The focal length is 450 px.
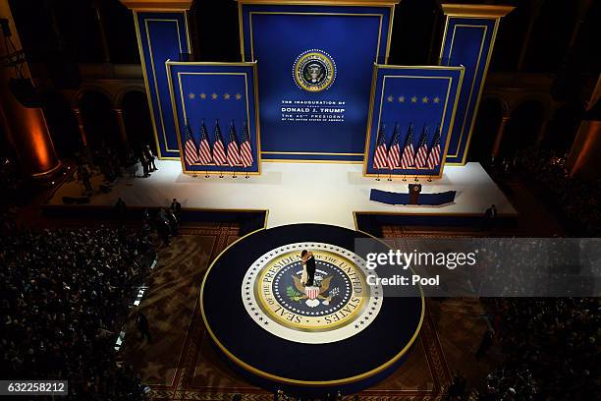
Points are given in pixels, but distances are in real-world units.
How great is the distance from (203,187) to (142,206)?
2285 mm

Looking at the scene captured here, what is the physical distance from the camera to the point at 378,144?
16469mm

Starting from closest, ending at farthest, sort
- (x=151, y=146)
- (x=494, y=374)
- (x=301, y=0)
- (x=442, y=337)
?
1. (x=494, y=374)
2. (x=442, y=337)
3. (x=301, y=0)
4. (x=151, y=146)

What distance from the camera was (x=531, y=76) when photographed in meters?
16.9

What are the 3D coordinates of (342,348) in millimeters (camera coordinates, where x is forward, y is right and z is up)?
(9711, 906, -3210)

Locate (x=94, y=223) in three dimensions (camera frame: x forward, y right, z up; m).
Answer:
(15.06, -6.93, -0.78)

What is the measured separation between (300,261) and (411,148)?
704 centimetres

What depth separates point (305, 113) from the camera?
16969mm

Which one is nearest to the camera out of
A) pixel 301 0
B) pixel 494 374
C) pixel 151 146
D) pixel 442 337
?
pixel 494 374

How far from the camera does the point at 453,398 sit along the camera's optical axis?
9.47 m

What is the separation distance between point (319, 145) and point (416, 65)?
4.63 meters

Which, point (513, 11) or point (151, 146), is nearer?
point (513, 11)

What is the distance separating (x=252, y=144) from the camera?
16562 mm

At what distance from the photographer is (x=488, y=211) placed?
14305mm

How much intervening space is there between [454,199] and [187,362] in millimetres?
10235

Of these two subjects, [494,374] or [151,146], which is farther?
[151,146]

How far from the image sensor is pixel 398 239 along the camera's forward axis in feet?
47.3

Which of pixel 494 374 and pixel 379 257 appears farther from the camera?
pixel 379 257

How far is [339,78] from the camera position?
1622cm

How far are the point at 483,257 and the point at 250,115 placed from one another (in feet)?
29.8

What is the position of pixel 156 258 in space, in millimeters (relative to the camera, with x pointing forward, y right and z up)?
(13312, -4283, -1739)

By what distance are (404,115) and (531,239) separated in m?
6.12

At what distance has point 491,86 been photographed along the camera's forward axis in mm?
17031
